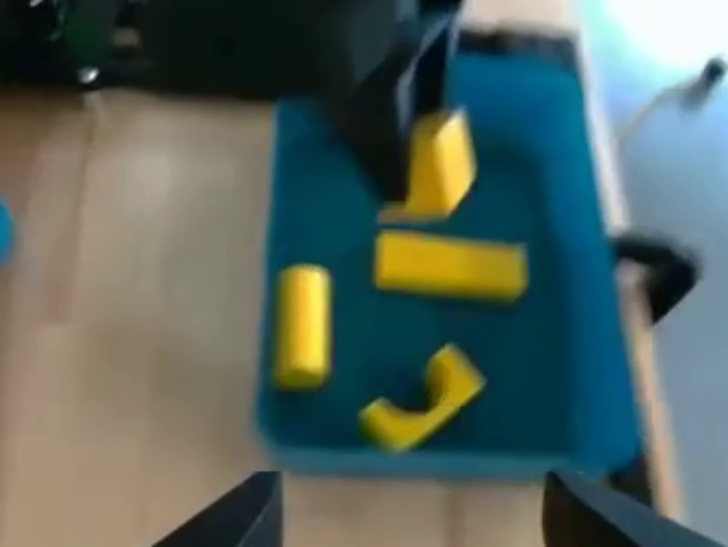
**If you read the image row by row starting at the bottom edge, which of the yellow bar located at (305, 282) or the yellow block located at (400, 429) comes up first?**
the yellow block

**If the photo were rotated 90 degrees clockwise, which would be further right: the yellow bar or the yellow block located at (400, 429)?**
the yellow bar

